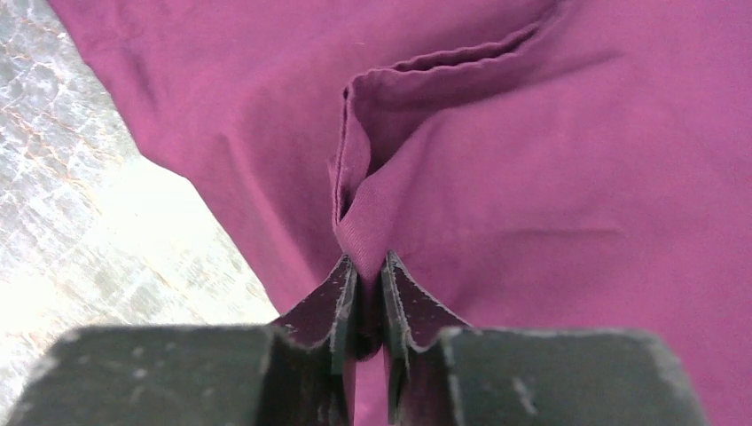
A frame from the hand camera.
Is the cloth @ <526, 153> at a distance of less than 3 inches from the tips of the gripper fingers? no
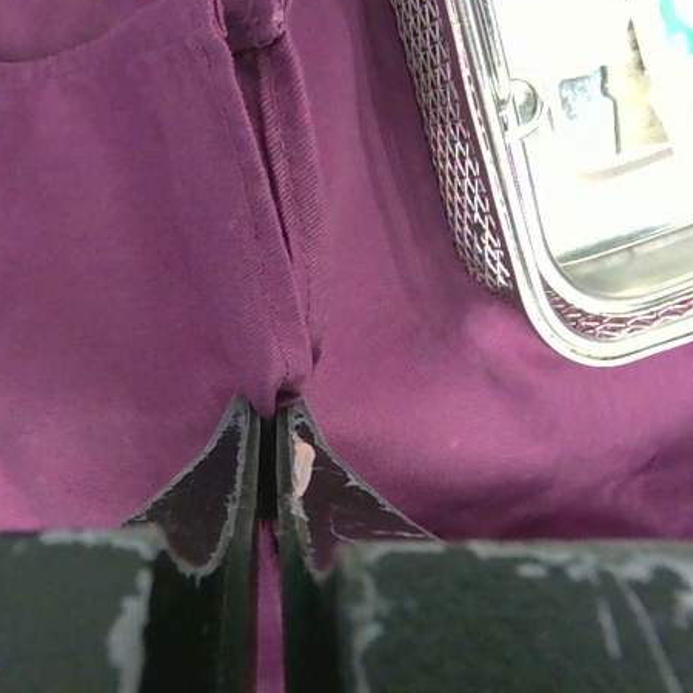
Is the cloth @ <30, 208> at a distance of less than 8.8 inches from the tips of the gripper fingers? yes
